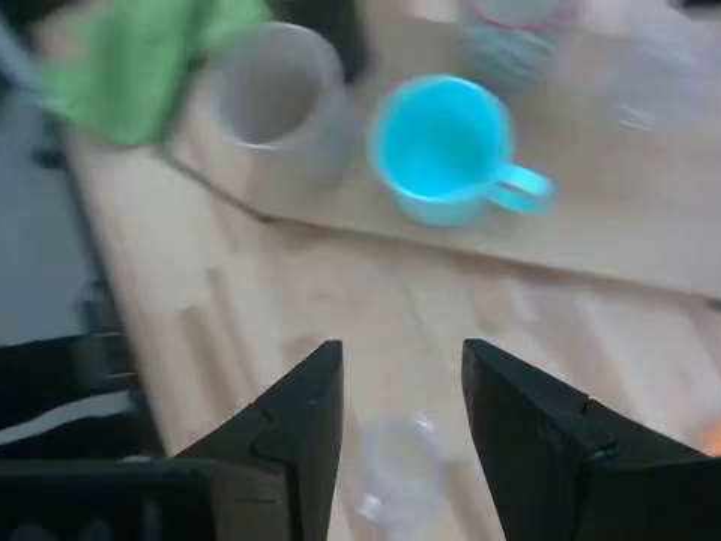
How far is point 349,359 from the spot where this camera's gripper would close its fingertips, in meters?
0.343

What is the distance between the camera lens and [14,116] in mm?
1693

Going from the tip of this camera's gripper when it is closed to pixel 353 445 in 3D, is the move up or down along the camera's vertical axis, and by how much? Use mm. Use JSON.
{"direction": "down", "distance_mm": 137}

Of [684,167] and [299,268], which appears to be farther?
[299,268]

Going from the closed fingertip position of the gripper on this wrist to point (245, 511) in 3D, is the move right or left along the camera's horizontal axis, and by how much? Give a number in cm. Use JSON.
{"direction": "left", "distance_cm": 1.9}

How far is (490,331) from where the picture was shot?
424 mm

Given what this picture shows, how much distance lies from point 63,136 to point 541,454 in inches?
24.87

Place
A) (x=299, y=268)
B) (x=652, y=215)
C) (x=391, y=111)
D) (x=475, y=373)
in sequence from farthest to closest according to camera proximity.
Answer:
(x=299, y=268), (x=652, y=215), (x=391, y=111), (x=475, y=373)

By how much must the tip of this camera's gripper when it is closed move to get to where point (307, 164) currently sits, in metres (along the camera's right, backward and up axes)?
(-0.049, -0.248, 0.097)

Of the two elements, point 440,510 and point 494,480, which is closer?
point 494,480

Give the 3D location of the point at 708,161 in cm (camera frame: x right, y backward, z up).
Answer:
(26.3, -36.8, 8.2)

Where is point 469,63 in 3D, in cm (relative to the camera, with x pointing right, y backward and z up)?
(8.9, -40.0, 17.0)

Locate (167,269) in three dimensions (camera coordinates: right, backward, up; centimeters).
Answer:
(-19.9, -49.8, 0.1)

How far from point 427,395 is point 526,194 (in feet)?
0.650

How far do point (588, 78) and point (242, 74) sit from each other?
273 mm

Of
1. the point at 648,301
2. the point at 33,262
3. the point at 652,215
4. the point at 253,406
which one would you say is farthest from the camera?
the point at 33,262

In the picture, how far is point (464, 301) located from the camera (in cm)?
43.2

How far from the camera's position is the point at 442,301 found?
43.6cm

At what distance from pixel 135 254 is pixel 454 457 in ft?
1.227

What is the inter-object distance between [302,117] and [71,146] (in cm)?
31.7

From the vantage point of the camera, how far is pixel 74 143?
0.547m

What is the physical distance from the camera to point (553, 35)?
0.324m

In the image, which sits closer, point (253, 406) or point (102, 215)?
point (253, 406)

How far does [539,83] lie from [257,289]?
1.020 feet

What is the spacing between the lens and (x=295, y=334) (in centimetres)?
46.0

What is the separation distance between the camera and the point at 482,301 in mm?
429

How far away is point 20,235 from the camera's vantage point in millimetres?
1618
